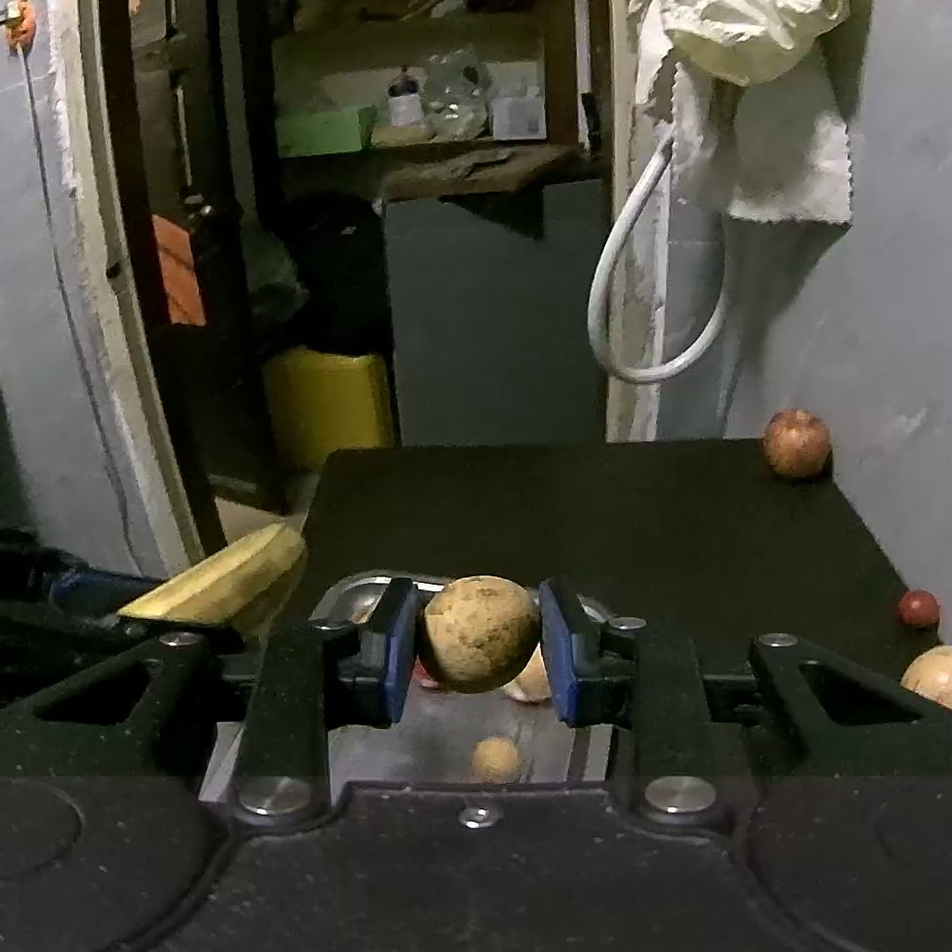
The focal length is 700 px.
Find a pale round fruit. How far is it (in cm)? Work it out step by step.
Pixel: (478, 629)
Endpoints: (478, 576), (478, 692)
Apparent span = 692 - 576 = 116 px
True span ~ 2.4 cm
Distance = focal length * true span / apparent span = 700 * 2.4 / 116 = 14.5 cm
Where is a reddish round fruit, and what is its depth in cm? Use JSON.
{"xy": [915, 608], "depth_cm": 40.6}
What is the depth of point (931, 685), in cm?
32.7
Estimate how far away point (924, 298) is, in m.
0.424
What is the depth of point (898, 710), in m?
0.069
